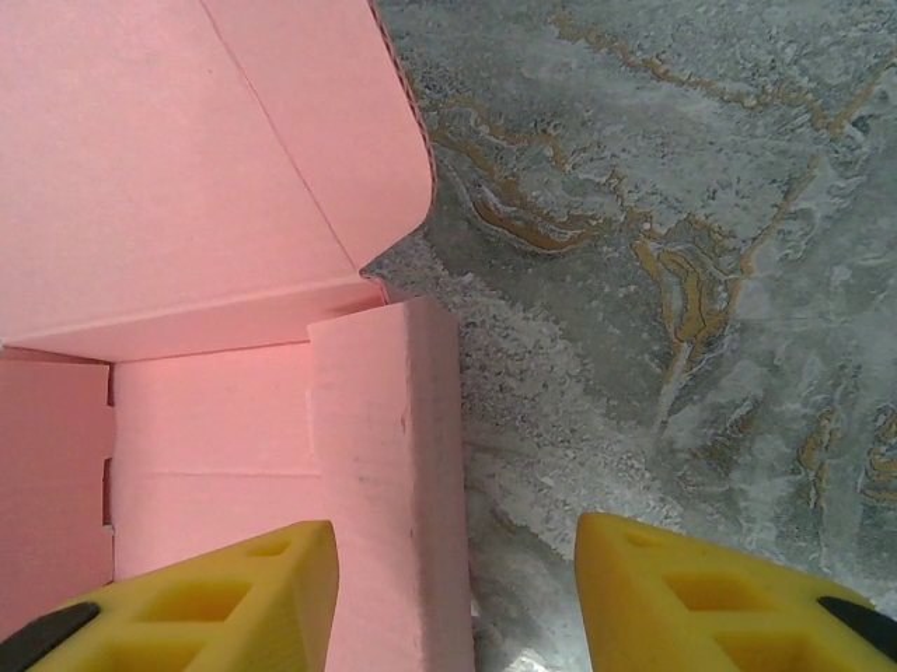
Does the lid at [210, 157] lie within pixel columns 0 to width / 2?

yes

If the camera panned left, would the lid at [210, 157]'s distance from the centre of the view grow?

no

